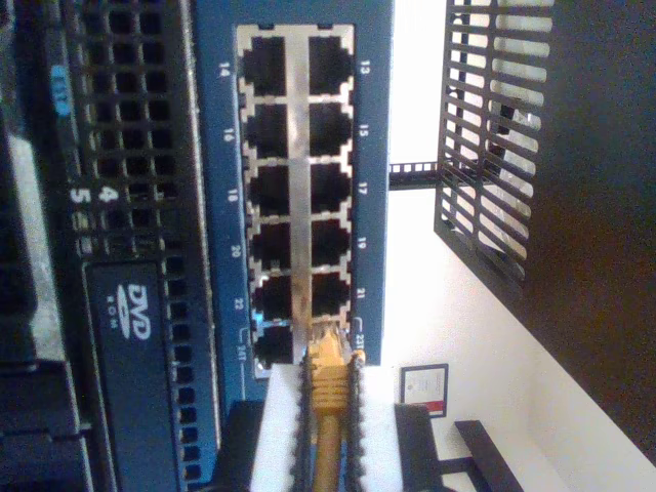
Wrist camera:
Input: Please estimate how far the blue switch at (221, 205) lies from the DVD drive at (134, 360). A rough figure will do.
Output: 4 cm
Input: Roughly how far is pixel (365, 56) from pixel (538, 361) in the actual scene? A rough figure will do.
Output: 393 cm
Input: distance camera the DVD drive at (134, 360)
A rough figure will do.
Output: 15 cm
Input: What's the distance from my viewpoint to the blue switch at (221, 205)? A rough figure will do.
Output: 15 cm
